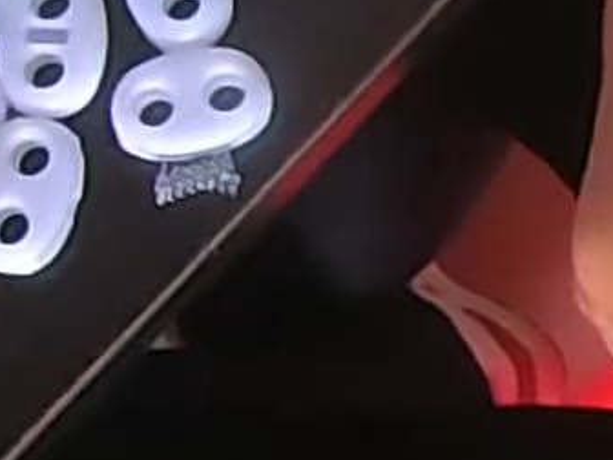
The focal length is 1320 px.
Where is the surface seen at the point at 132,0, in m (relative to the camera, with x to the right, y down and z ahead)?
(-0.025, -0.033, 0.193)

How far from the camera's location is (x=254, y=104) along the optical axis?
0.189 metres

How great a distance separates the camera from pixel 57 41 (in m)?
0.191

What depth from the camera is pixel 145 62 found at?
0.629ft

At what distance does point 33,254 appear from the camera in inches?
7.34

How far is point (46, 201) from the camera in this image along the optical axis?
0.614 feet

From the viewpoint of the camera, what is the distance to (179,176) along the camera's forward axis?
0.189m

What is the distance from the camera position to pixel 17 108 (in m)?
0.190

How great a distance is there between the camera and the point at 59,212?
0.188 m

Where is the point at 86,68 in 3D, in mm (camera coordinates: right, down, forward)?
(-32, -23, 191)

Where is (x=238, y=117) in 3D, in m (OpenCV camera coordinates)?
(-0.010, -0.016, 0.188)

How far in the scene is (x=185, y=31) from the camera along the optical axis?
19.1cm
